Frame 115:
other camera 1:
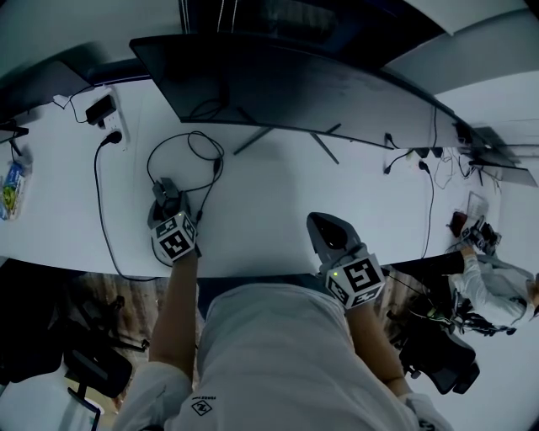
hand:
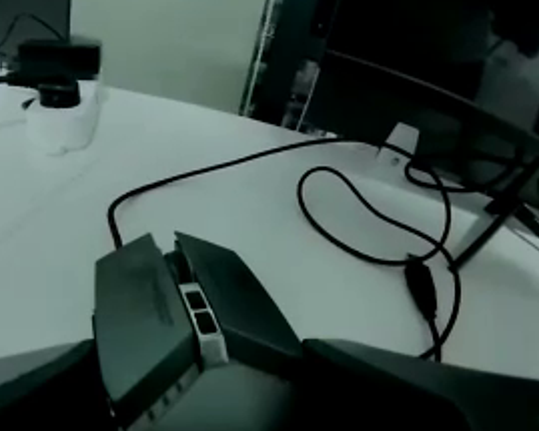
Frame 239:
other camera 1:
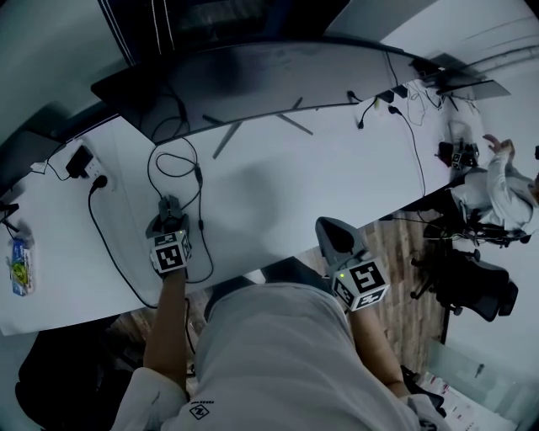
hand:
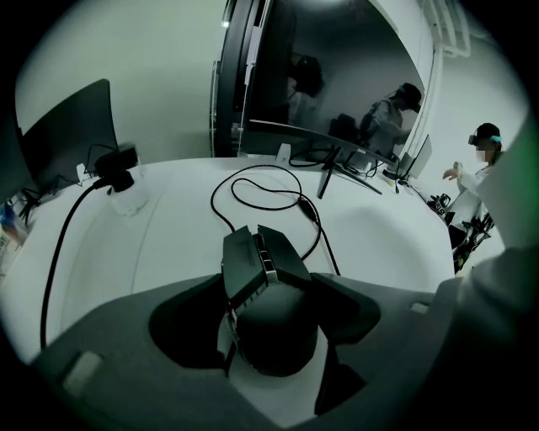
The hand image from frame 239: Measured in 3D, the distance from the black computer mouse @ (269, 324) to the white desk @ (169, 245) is 129 millimeters.
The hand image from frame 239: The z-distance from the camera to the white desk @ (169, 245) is 119 millimeters.
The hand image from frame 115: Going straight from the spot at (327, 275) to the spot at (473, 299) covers 124 millimeters.
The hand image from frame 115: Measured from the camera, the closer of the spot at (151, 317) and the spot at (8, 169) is the spot at (151, 317).
